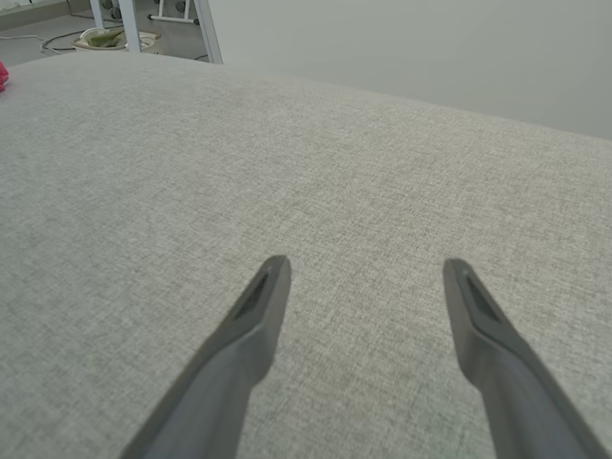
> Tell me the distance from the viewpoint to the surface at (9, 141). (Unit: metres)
0.281 metres
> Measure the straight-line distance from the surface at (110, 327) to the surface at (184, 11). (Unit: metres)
2.569 metres
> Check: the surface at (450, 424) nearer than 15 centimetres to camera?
yes
